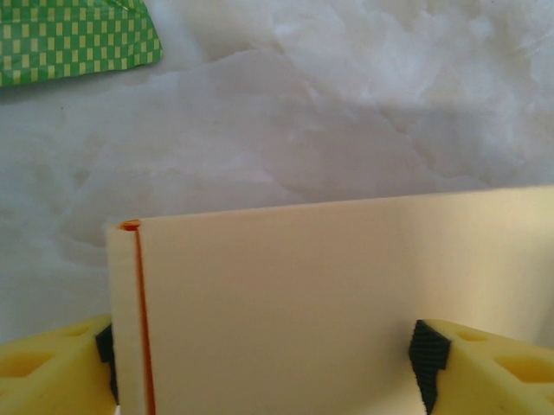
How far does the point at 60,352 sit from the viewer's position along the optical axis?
0.07 meters

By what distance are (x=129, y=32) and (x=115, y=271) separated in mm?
82

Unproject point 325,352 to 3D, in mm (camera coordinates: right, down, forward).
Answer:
(14, 36, 87)

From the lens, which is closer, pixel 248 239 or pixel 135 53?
pixel 248 239

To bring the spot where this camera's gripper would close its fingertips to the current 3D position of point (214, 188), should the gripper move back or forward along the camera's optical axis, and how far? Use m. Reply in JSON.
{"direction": "forward", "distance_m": 0.030}

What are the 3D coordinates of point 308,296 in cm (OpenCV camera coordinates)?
(0.9, 2.2, 8.5)

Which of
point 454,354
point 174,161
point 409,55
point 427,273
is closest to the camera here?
point 454,354

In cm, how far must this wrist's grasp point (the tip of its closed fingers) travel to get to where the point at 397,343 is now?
3.5

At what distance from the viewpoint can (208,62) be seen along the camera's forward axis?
12.4 cm

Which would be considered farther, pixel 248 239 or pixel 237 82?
pixel 237 82

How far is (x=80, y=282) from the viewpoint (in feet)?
0.35

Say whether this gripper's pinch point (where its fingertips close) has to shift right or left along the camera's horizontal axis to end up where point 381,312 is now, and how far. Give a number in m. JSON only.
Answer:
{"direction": "right", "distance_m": 0.029}

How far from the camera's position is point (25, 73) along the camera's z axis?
9.8 centimetres

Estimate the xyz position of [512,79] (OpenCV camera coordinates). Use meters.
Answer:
(0.133, -0.072, 0.185)

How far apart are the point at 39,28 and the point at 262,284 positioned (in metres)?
0.10

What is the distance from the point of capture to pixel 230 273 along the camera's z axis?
0.08m

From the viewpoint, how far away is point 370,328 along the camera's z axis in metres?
0.09

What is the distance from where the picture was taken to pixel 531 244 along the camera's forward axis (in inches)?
4.62

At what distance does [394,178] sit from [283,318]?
97 mm

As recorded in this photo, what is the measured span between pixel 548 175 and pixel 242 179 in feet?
0.60

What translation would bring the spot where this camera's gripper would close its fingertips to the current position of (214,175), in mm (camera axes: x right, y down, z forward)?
(-21, -47, 30)

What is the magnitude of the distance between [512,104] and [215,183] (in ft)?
0.56

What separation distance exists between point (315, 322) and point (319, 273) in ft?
0.04

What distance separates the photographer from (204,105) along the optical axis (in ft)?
0.40

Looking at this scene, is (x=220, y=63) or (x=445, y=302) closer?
(x=445, y=302)

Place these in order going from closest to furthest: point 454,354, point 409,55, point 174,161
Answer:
point 454,354, point 174,161, point 409,55

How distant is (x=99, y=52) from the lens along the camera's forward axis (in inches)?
4.21
